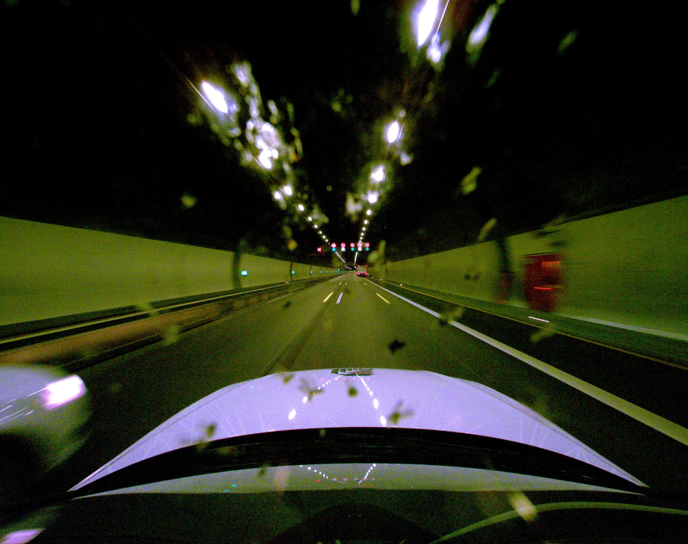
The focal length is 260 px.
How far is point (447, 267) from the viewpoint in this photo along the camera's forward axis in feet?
61.8

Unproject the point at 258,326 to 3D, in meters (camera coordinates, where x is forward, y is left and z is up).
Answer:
(7.33, 2.58, -1.58)

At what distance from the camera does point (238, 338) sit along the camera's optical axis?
596 cm

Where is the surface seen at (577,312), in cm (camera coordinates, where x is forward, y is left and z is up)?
(778, -691, -126)

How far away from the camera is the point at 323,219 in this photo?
3184 cm

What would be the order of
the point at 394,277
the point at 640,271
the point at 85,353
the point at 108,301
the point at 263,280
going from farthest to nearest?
the point at 394,277
the point at 263,280
the point at 108,301
the point at 640,271
the point at 85,353

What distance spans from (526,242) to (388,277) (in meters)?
37.4

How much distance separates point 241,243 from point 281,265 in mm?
14499

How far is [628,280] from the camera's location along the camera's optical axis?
6.56 metres

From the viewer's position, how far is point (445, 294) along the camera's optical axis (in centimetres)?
1728

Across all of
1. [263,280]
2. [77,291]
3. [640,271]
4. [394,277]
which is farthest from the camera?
[394,277]

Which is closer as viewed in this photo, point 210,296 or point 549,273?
point 549,273

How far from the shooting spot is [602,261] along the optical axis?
724cm

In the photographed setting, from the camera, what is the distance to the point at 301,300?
13.9 meters

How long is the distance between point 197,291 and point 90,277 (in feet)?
21.4

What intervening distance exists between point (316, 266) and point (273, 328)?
6311 centimetres

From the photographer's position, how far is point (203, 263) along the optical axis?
1688 centimetres

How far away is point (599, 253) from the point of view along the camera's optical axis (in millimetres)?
7341

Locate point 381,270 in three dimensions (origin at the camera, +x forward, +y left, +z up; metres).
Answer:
(61.44, -7.69, -0.09)

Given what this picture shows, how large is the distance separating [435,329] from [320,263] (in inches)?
2703

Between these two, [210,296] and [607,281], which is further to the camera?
[210,296]

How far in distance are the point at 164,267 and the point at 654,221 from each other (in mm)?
18336

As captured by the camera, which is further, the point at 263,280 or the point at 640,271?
the point at 263,280
